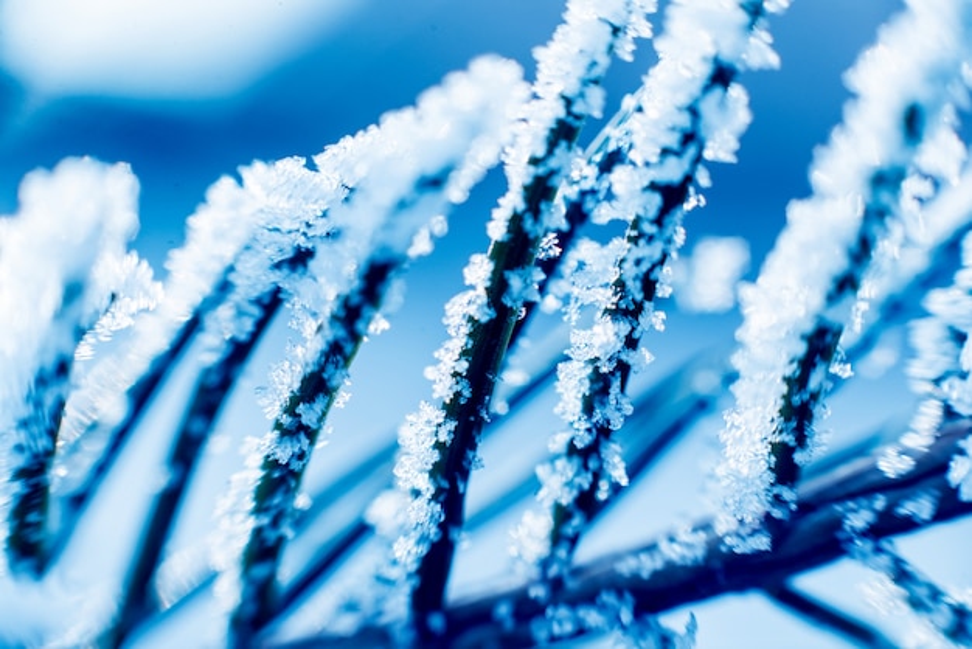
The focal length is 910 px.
Operator: please estimate depth for the point at column 656, row 229
In m, please.
Robot: 0.04
Operator: Give the depth of the frost-covered twig near column 361, row 288 relative to the camera. In m, please.
Robot: 0.04
Operator: Depth estimate for the point at column 81, row 407, please. In m, please.
Robot: 0.05
